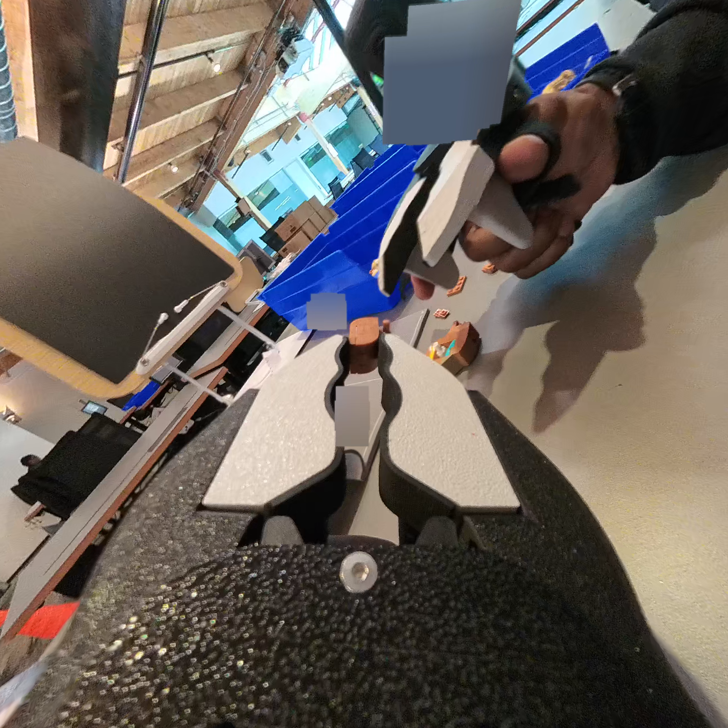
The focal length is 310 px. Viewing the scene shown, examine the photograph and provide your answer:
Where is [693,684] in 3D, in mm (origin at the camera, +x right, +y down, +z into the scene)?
(95, 92, 88)

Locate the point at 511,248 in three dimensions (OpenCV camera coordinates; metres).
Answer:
(0.102, -0.080, 0.210)

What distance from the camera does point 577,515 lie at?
0.201ft

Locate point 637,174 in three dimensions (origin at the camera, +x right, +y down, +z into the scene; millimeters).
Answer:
(199, -138, 223)

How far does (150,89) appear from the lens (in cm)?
416.7

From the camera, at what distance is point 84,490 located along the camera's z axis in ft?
6.602

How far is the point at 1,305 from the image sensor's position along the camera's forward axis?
17.00 inches

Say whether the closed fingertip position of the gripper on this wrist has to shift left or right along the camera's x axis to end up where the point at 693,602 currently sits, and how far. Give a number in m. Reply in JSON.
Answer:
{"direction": "right", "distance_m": 0.106}

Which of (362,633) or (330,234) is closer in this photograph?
(362,633)

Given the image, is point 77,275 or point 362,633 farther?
point 77,275

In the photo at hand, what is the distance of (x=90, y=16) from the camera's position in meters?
1.878

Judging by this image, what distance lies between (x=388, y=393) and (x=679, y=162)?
0.323 m

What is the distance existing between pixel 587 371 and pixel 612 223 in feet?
0.490

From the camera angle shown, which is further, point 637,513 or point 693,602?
point 637,513

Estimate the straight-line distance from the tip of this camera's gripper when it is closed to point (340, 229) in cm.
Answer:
53.0

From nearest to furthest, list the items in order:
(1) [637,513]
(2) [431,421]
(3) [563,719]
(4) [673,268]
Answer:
(3) [563,719] → (2) [431,421] → (1) [637,513] → (4) [673,268]

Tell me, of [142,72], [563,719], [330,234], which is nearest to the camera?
[563,719]

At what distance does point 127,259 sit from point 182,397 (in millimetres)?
1609

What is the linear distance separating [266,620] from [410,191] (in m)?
0.229

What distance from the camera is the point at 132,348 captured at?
1.596 ft

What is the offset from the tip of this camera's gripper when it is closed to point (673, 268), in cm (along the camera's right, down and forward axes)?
(18.2, -4.5, 3.6)

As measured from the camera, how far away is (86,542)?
1198 millimetres

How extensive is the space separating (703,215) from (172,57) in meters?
5.875

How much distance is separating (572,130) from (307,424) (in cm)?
23.0

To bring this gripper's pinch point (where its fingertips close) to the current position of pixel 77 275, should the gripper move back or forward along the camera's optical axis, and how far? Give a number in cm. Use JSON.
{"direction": "forward", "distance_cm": 33.9}

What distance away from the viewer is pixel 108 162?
428.2cm

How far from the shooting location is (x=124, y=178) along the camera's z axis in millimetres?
4352
